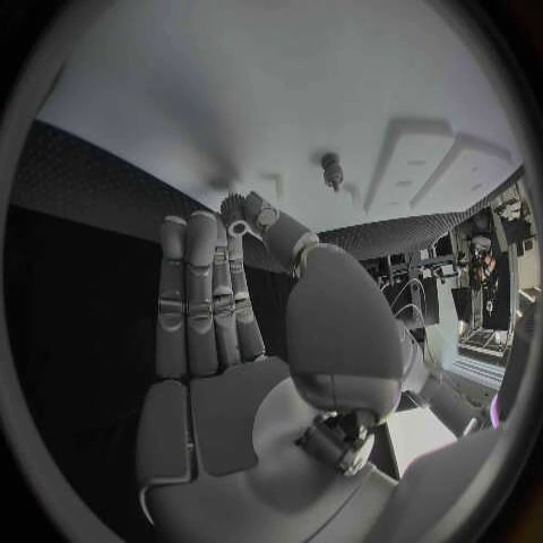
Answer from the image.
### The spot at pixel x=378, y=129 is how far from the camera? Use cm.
6.5 centimetres

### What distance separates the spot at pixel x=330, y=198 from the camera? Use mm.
147 millimetres

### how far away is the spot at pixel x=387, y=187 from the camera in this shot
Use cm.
11.2 centimetres

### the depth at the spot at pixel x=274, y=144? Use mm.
85 millimetres

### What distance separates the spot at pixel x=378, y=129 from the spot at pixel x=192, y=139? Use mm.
115 millimetres

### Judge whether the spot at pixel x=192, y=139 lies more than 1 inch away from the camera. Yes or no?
Yes

